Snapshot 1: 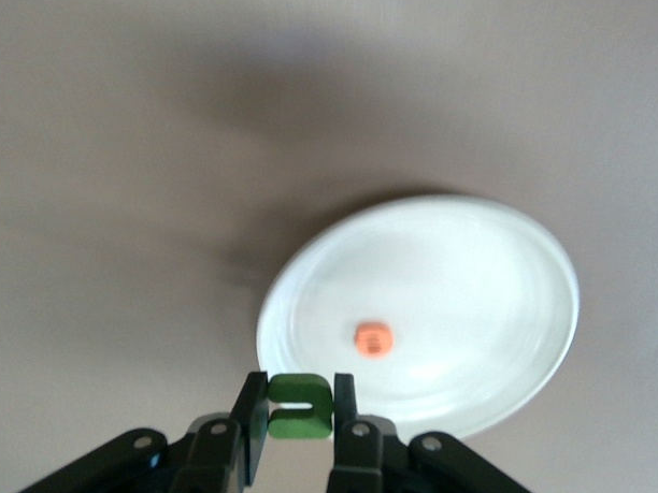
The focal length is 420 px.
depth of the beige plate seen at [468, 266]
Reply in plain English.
The beige plate seen at [468, 266] appears at a camera distance of 25.4 cm.
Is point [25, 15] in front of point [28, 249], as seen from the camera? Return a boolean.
True
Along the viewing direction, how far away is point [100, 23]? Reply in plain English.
In this image, the depth of point [100, 23] is roughly 18.9 cm.
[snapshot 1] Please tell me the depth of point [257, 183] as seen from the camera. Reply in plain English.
Seen from the camera, point [257, 183] lies at a depth of 22.8 cm.
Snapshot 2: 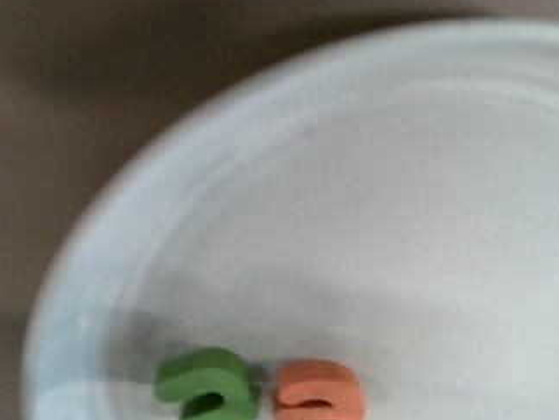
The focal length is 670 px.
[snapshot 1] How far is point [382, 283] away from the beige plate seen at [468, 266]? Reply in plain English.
The segment joining point [382, 283] and the beige plate seen at [468, 266] has a length of 5.3 cm.
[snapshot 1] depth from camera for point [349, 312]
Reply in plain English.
The estimated depth of point [349, 312] from the camera is 26.5 cm.
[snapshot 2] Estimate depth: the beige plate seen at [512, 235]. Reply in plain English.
The beige plate seen at [512, 235] lies at roughly 17.1 cm from the camera.
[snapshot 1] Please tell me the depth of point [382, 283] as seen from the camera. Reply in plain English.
The z-distance from the camera to point [382, 283] is 25.7 cm.
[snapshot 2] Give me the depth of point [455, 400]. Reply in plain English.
From the look of it, point [455, 400] is 19.2 cm from the camera.
